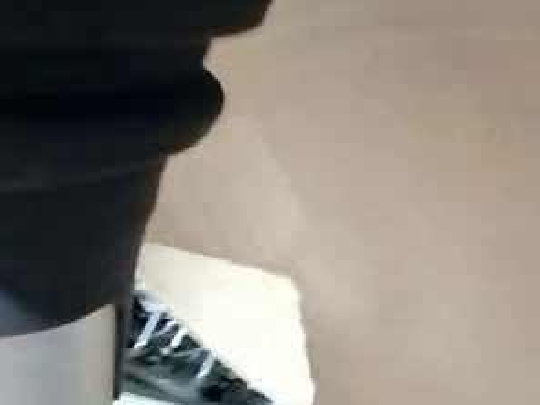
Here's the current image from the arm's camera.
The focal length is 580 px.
- How much distance separates the camera from the surface at x=105, y=156 in metres? Round it.
- 0.08 meters
- Now determine: the surface at x=24, y=138 or the surface at x=108, y=385, which is farther from the camera?
- The surface at x=108, y=385
- For this image, determine the depth of the surface at x=196, y=17. Answer in metres. Round it.
- 0.08 meters
- What's the distance from my viewpoint to the surface at x=123, y=81 in metres? Round it.
- 0.08 meters
